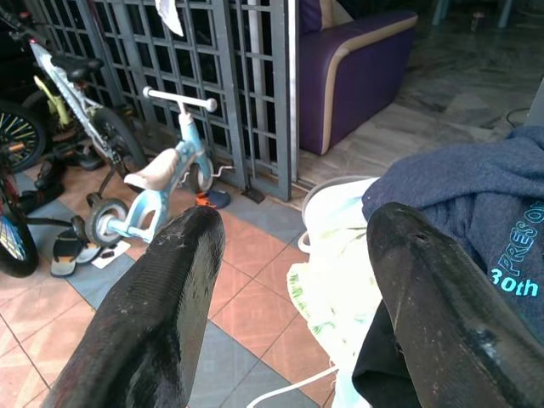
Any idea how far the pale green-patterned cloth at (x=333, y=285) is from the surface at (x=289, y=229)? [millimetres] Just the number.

932

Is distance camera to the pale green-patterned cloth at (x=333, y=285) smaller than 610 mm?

yes

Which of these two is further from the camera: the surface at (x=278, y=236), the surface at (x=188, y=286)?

surface at (x=278, y=236)

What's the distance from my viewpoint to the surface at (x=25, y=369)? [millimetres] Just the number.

898

